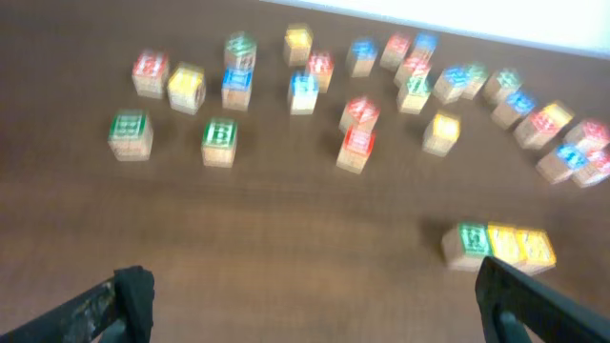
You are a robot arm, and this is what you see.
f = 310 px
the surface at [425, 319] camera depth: 26.9 centimeters
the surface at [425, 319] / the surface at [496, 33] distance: 58.1 centimeters
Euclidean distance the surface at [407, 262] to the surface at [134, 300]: 26.4 centimeters
